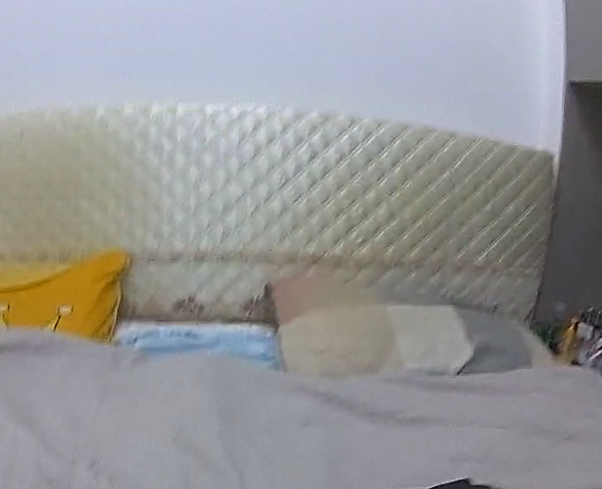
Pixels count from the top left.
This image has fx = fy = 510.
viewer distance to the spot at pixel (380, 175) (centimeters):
120
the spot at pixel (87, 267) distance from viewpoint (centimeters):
106
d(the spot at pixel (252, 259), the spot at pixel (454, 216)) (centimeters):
51
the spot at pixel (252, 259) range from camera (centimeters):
119
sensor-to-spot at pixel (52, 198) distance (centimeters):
111
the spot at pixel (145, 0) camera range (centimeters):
114
